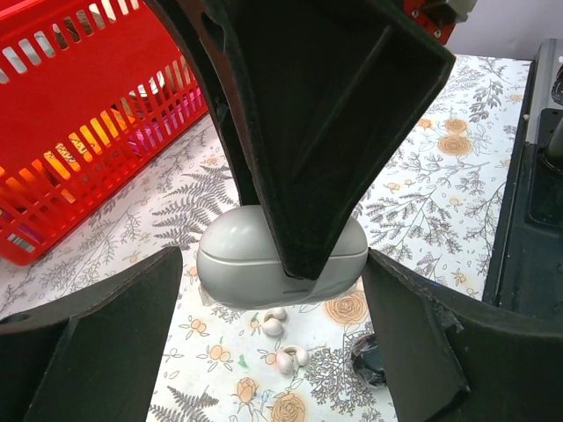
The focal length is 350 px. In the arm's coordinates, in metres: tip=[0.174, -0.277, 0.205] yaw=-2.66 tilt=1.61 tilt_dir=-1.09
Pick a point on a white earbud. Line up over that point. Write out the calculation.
White earbud: at (290, 355)
Going straight down, the gripper lands at: (271, 255)
Error right in the picture: about -0.009 m (measured in the arm's xy plane; from this camera angle, the point appears right of the landing spot)
Error up in the picture: about 0.023 m (measured in the arm's xy plane; from this camera angle, the point appears below the landing spot)
Picture right, in the arm's axes = (cos(yaw), sin(yaw)) = (cos(-2.66), sin(-2.66)) = (-0.886, -0.463)
Picture up, in the arm's axes = (-sin(yaw), cos(yaw)) = (0.463, -0.886)
Move = error right * picture right + error up * picture up = -0.009 * (-0.886, -0.463) + 0.023 * (0.463, -0.886) = (0.019, -0.016) m
Goal = tip + move = (0.174, -0.277) + (0.019, -0.016) = (0.193, -0.293) m
Distance to move = sqrt(0.019^2 + (-0.016)^2) = 0.025 m
Lined up before moving (within 0.02 m)? 0.025 >= 0.02, so no
